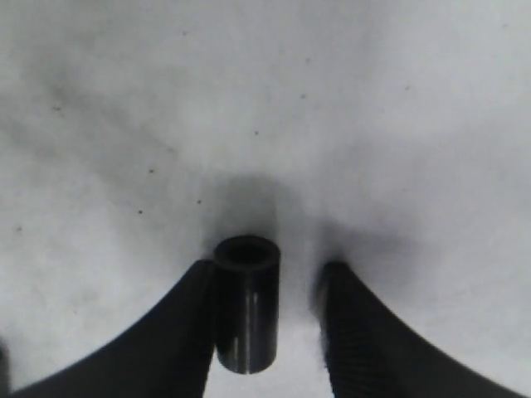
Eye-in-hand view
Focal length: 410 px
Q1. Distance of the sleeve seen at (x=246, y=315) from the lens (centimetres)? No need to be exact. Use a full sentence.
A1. The range from the camera to the sleeve seen at (x=246, y=315) is 10 centimetres.

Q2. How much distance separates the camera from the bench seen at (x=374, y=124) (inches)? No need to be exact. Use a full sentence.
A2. The distance from the camera to the bench seen at (x=374, y=124) is 4 inches.

